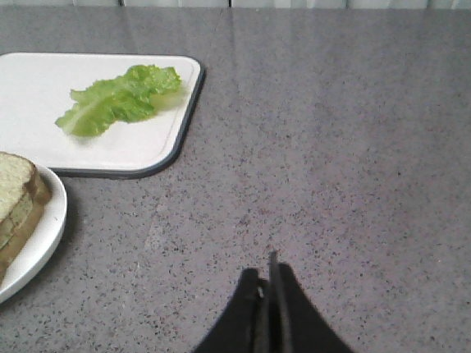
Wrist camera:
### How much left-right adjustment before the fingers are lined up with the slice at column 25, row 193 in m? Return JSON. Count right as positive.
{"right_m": -0.207}

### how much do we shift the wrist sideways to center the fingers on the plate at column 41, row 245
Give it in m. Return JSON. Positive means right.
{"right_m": -0.191}

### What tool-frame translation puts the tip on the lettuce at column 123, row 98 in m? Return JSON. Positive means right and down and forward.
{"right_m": -0.166, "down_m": -0.002, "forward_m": 0.384}

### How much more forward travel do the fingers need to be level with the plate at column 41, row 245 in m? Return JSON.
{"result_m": 0.209}

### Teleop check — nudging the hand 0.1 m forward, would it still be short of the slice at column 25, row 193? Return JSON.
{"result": true}

